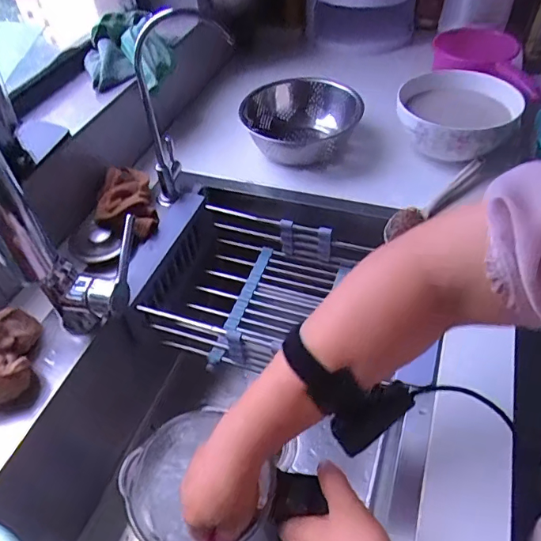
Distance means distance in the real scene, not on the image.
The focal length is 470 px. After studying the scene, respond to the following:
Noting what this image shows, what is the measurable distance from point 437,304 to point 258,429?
15.9cm

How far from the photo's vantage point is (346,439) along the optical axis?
1.215ft

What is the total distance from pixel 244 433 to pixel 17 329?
0.309 meters

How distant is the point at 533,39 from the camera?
90.2 cm

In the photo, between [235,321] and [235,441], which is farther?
[235,321]

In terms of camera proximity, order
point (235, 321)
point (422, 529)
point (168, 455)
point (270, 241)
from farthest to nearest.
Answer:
1. point (270, 241)
2. point (235, 321)
3. point (168, 455)
4. point (422, 529)

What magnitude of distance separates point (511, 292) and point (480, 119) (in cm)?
64.0

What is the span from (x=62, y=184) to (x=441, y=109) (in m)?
0.608

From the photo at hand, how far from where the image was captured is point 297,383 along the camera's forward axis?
34.2cm

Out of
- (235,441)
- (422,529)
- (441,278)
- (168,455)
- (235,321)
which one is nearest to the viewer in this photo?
(441,278)

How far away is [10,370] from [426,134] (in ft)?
1.953

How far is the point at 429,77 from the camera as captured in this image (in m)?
0.710

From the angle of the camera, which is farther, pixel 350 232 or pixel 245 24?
pixel 245 24

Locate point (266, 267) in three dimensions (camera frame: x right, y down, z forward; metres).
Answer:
(-0.005, -0.004, 0.700)

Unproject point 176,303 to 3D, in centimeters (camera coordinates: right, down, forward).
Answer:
(-13.0, 4.6, 65.2)

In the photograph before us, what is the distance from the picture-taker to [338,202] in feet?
2.202

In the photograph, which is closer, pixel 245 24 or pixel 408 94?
pixel 408 94

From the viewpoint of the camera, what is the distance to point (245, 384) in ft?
2.377

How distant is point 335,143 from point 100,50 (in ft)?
1.312

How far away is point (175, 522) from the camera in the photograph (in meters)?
0.437

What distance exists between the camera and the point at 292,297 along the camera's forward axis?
66.1cm

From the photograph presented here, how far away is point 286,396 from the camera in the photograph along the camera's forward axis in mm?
344

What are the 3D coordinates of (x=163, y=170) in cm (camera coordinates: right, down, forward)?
(-15.3, -14.3, 66.8)
